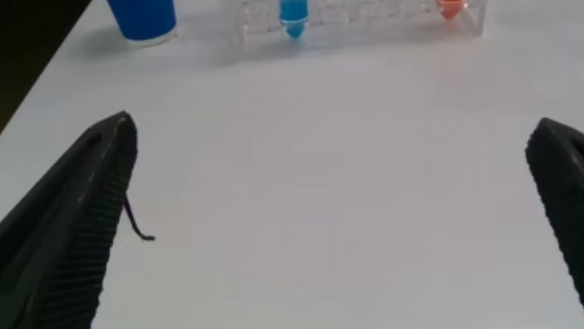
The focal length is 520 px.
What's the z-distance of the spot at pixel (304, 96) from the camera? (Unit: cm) 43.3 cm.
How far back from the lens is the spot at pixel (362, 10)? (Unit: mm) 466 mm.
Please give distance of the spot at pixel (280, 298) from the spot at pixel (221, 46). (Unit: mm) 298 mm.
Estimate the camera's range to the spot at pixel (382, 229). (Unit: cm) 31.9 cm.
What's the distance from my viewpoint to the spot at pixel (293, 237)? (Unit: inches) 12.7 in.
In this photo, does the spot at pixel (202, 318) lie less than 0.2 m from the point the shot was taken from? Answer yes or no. No.
